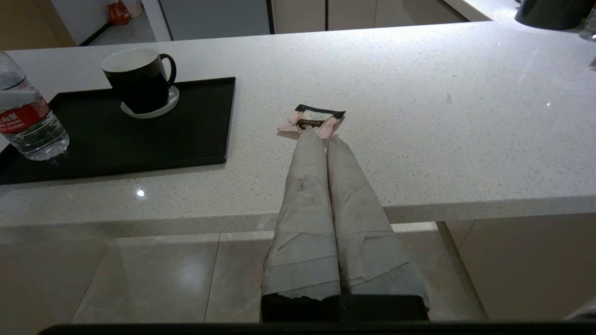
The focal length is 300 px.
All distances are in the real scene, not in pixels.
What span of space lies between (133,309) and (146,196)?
3.261 feet

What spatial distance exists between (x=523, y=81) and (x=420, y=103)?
0.685ft

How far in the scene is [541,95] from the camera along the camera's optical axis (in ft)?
1.677

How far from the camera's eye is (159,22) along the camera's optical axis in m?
1.749

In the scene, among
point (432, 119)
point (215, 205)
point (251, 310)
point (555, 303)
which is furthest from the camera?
point (251, 310)

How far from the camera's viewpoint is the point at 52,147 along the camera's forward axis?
1.513 ft

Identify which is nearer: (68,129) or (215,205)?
(215,205)

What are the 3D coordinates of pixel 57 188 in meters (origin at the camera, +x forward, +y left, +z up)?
(0.424, 0.341, -0.030)

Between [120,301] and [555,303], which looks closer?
[555,303]

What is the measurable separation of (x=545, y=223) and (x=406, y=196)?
618 mm

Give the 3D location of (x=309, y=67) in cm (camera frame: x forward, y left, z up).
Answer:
(63.4, -2.3, 21.0)

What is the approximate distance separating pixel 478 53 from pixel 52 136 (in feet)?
2.625

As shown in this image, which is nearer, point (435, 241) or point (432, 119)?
point (432, 119)

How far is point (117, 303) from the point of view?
3.810ft

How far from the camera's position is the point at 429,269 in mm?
1154

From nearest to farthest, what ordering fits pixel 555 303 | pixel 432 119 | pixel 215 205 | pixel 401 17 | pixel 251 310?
pixel 215 205, pixel 432 119, pixel 555 303, pixel 251 310, pixel 401 17

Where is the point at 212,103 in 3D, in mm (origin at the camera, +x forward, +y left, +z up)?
(552, 156, 118)

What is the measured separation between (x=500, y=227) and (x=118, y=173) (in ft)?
3.372

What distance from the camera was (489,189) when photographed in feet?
1.225

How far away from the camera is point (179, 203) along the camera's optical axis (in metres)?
0.388

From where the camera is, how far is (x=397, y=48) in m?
0.667

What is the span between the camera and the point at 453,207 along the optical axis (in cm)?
36.8

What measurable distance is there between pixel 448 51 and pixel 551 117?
0.260 meters
